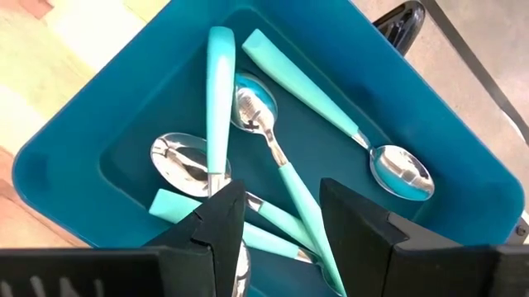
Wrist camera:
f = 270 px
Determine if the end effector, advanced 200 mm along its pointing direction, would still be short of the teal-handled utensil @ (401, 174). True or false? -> False
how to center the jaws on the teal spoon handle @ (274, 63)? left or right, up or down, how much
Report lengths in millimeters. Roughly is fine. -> Left by 3 mm; up by 44 mm
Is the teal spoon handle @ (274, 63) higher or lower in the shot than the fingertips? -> Higher
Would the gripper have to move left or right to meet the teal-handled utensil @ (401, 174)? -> Right
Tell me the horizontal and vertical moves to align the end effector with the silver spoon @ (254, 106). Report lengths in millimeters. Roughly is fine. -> Left by 17 mm; up by 15 mm
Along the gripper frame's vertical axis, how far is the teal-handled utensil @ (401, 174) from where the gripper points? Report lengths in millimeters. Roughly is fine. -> Down by 42 mm
